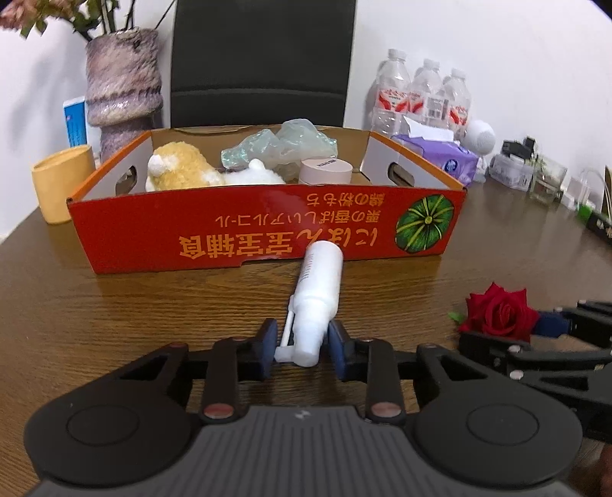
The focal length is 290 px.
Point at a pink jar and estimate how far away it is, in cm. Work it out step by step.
Location: (325, 172)
Opposite edges: (299, 171), (352, 170)
Size in the image = √((352 − 299)² + (171 − 170)²) = 53 px
Real size ≈ 5.3 cm
Depth = focal length × real size ÷ size in the image = 290 × 5.3 ÷ 53 = 29.0 cm
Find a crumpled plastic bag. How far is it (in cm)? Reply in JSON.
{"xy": [279, 145], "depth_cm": 28.2}
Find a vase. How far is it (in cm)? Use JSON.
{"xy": [122, 92], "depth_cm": 29.8}
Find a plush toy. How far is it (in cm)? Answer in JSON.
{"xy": [180, 172], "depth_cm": 21.3}
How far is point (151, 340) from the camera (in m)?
0.157
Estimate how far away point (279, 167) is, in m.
0.288
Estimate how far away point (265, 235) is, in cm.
20.6
